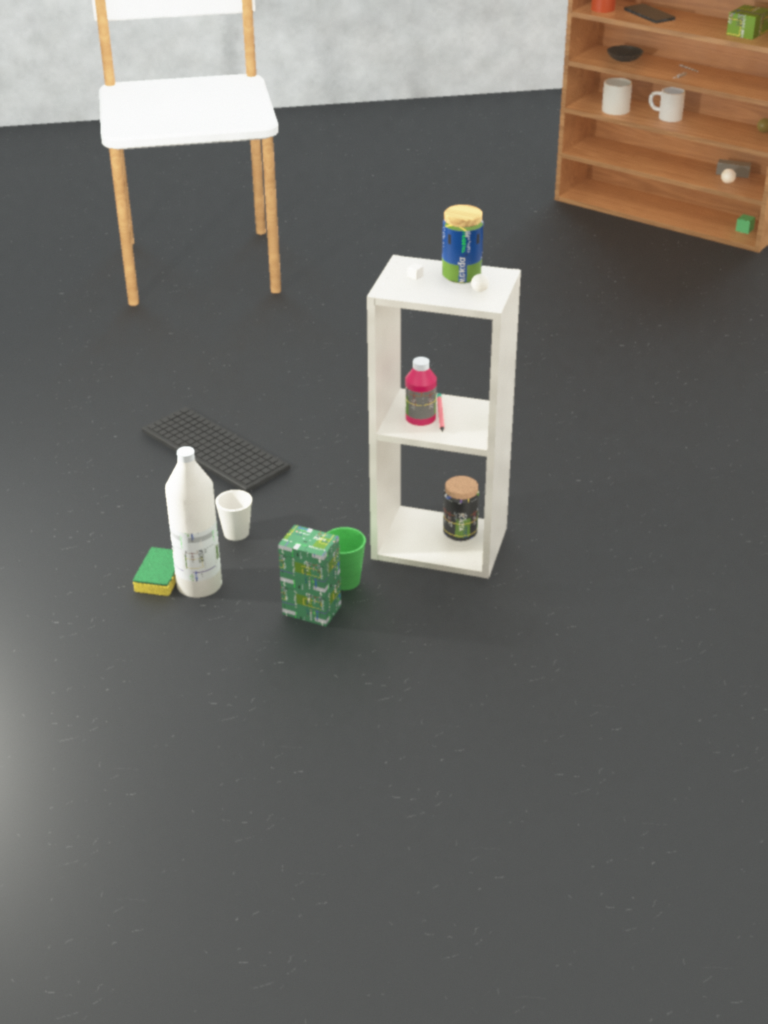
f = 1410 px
camera to the bottle @ (193, 527) distance pls
I need it in meters. Return JSON.
Answer: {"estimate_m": 2.66}
dist the bottle @ (193, 527) to the spot at (446, 713), in meters? Return JSON.
Answer: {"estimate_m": 0.59}
is the camera less than 1.1 m away from the jar @ (460, 508)
Return JSON.
Answer: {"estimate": false}
